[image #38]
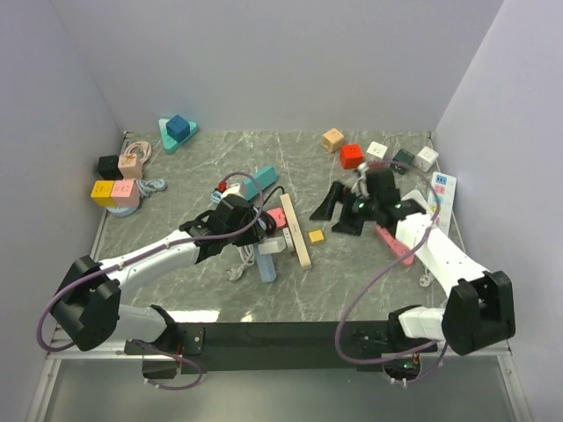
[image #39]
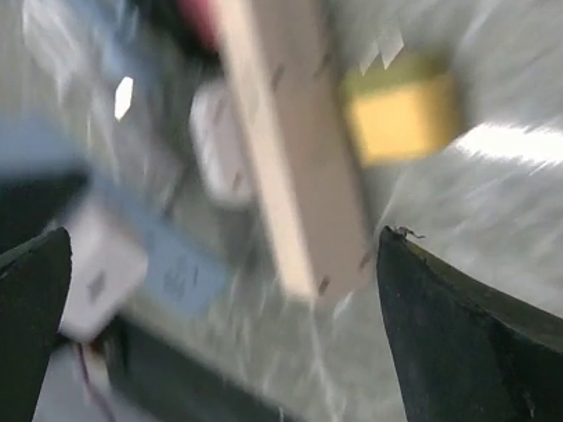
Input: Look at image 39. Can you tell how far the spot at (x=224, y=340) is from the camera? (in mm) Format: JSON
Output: {"result_mm": 454}
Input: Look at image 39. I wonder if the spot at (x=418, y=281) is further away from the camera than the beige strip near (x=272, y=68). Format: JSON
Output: {"result": false}
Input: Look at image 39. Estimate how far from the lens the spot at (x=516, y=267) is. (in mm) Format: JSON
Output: {"result_mm": 268}
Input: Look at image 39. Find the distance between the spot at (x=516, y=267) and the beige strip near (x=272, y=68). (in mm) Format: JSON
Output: {"result_mm": 152}
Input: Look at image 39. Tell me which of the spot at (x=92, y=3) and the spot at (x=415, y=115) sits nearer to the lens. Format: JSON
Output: {"result": "spot at (x=415, y=115)"}
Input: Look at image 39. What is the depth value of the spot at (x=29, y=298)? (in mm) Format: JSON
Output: {"result_mm": 119}
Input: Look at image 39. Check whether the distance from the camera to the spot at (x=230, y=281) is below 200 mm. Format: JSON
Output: {"result": false}
